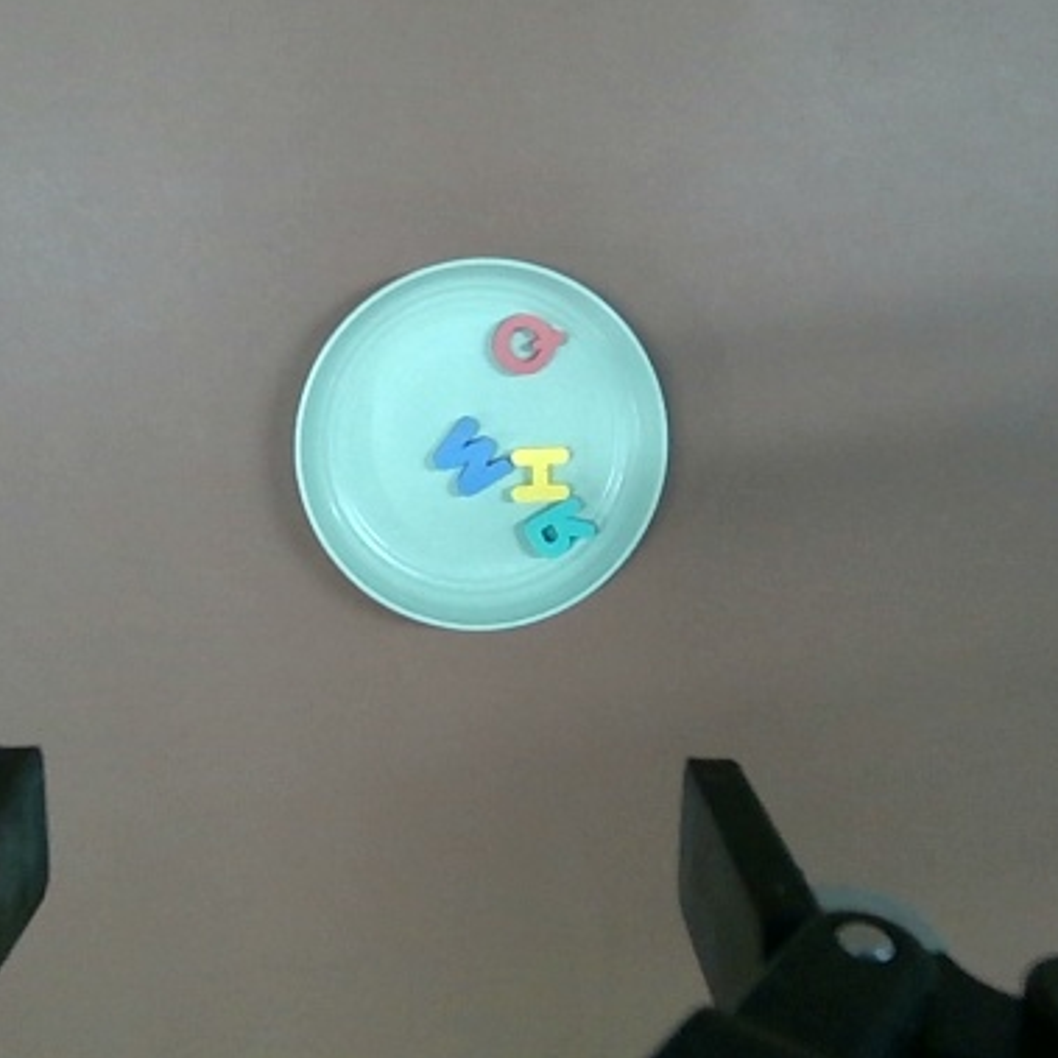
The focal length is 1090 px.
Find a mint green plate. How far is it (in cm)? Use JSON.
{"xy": [408, 364], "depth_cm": 58.7}
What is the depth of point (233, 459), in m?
0.591
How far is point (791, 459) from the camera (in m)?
0.617
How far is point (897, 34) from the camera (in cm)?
59.6
